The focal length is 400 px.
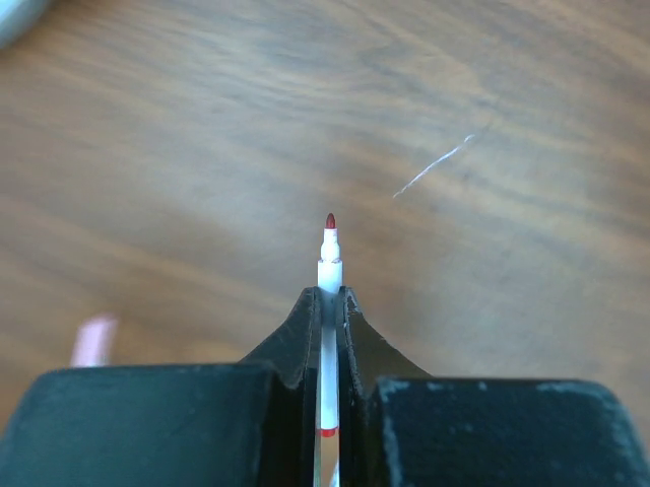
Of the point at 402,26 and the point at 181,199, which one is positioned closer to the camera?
the point at 402,26

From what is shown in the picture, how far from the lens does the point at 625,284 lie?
0.197 metres

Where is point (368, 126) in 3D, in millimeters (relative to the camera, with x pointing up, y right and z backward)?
(61, 17, -198)

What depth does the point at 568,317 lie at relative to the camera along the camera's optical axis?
20.4 centimetres

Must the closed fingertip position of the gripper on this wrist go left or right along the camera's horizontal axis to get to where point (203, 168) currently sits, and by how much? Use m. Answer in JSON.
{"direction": "left", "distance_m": 0.068}

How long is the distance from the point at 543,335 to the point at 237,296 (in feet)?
0.546

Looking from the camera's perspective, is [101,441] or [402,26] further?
[402,26]

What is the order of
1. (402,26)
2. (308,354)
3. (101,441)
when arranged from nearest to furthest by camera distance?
(101,441) → (308,354) → (402,26)

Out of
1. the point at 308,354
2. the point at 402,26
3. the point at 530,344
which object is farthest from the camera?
the point at 530,344

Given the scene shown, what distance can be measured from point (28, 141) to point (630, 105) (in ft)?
1.020

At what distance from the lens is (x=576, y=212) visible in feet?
0.635

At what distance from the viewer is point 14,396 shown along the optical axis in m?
0.259

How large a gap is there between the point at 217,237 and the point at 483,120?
150 millimetres

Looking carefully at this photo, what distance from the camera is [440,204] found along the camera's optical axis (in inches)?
7.92

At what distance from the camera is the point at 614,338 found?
0.667ft

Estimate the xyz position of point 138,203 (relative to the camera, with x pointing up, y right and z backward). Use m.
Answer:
(0.026, -0.108, -0.221)

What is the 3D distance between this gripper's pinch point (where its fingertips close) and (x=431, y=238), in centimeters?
8.0

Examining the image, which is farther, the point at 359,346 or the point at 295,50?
the point at 295,50

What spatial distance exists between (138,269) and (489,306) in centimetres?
19.6

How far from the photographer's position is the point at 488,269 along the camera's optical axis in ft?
0.671

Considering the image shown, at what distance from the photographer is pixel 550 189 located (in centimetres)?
19.3

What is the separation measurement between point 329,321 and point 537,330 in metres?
0.132

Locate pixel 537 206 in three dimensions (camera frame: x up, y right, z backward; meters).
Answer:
(0.021, 0.101, -0.195)

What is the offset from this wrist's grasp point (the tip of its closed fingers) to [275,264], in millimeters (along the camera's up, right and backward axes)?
(10, -30, -69)

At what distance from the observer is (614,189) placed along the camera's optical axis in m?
0.189

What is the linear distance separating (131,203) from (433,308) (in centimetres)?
17.6

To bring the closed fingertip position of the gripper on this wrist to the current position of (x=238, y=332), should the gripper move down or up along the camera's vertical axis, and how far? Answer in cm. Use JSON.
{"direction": "down", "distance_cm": 3.0}
